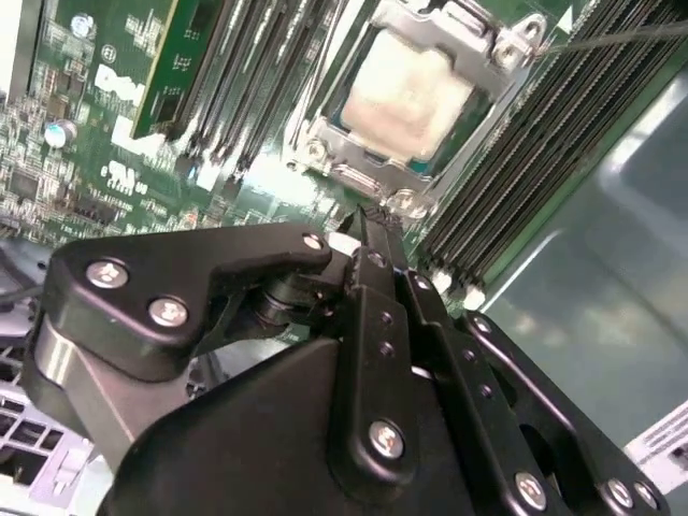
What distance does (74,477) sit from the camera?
0.634 ft

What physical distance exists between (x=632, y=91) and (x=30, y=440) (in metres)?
0.307

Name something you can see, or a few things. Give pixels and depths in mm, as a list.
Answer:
- thin metal lever (624, 36): 162 mm
- cpu cover (324, 139): 177 mm

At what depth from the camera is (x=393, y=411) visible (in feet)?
0.224

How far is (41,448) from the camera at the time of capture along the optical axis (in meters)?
0.197

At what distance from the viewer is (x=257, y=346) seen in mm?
258

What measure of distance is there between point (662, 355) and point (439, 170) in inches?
4.14

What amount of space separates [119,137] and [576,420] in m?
0.191

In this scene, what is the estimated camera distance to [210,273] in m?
0.082

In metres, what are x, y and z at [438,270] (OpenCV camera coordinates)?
(0.045, 0.007, 0.202)

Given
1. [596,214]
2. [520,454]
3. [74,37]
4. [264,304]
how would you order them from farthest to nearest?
[596,214] > [74,37] > [264,304] > [520,454]

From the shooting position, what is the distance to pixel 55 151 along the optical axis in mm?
183

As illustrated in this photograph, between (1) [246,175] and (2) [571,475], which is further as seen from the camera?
(1) [246,175]

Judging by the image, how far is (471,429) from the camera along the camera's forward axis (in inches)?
2.95

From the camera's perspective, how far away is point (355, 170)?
0.604 ft

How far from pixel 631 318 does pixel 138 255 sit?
0.157m

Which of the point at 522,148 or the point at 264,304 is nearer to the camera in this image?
the point at 264,304

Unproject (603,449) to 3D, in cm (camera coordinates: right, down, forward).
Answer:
(5.5, 4.1, 8.9)
